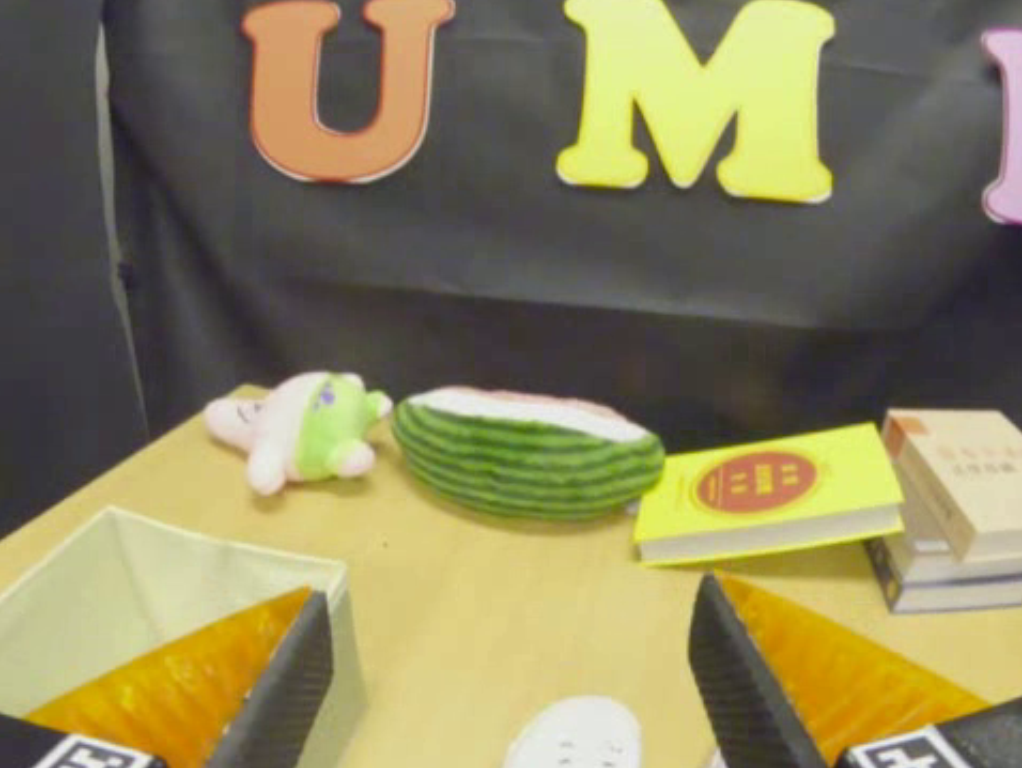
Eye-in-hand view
Let me know the depth of the yellow book at pixel (775, 495).
63.4 cm
The storage box vs the watermelon toy at pixel (527, 456), which is nearer the lens?
the storage box
What is the distance between the watermelon toy at pixel (527, 456) and the storage box at pixel (137, 580), measured point to point?
39.2 cm
wondering how long the watermelon toy at pixel (527, 456) is
28.6 cm
